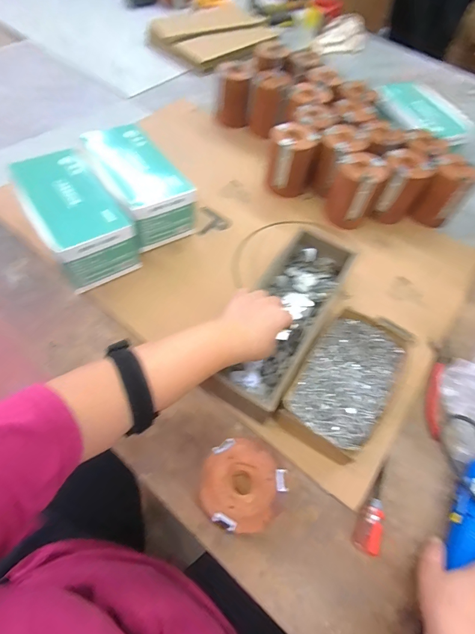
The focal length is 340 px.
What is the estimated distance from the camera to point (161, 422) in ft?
1.350

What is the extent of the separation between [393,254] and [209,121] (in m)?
0.499

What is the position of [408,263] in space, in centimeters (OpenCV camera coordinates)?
(29.2, -9.2, 57.5)

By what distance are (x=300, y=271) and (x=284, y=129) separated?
0.266 metres

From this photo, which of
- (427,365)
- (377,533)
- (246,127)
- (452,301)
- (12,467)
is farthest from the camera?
(246,127)

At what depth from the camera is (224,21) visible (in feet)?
2.974

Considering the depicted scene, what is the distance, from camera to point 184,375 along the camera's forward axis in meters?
0.309

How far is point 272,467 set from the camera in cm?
31.0

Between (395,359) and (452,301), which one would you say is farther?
(452,301)

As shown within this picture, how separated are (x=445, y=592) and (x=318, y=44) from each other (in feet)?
4.021

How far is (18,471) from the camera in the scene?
22.1 cm

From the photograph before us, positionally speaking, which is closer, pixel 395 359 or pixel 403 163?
pixel 395 359

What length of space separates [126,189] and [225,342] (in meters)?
0.309

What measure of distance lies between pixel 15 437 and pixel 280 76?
0.761 metres

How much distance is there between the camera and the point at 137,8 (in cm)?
103.0

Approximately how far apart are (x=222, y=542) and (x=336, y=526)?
0.126 m

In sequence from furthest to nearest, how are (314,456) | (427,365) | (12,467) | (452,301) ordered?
(452,301) → (427,365) → (314,456) → (12,467)

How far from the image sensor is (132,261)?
1.644ft

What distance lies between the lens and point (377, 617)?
33.3cm

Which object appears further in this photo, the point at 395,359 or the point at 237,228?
the point at 237,228

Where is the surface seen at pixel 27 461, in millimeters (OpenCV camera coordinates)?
(-140, 96, 225)

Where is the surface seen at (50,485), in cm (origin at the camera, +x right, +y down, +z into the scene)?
(-13.3, 12.0, 23.9)

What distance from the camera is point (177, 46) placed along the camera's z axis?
0.846 m
